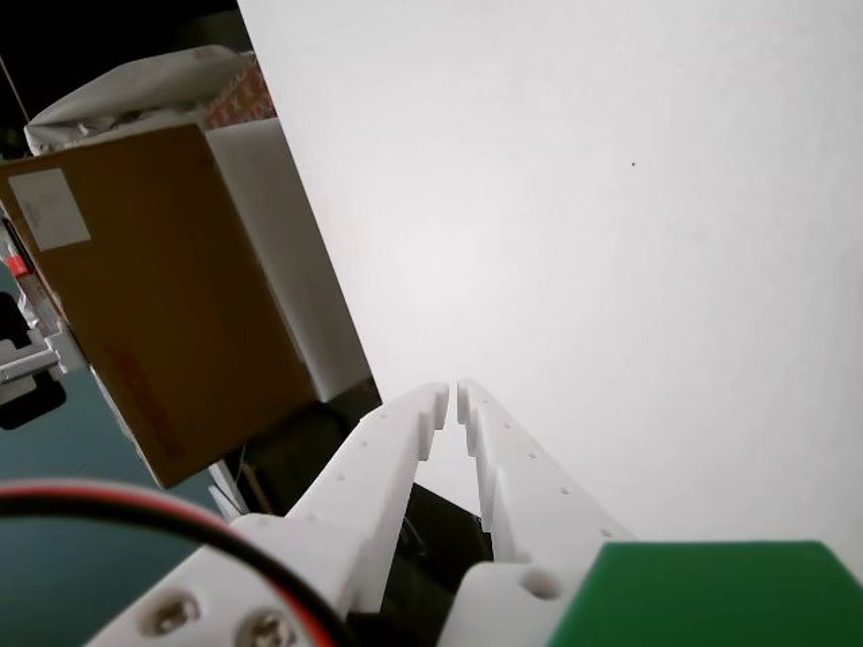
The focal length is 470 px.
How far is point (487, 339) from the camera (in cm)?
31.8
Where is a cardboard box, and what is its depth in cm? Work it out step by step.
Position in the image: (127, 223)
Edge pixels: (90, 146), (248, 437)
Apparent size = sqrt((248 - 90)**2 + (437 - 146)**2) = 331 px
Physical size ~ 44.3 cm
Depth = focal length * physical size / apparent size = 470 * 44.3 / 331 = 62.9 cm
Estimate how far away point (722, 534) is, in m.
0.249
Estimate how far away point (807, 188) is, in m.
0.160
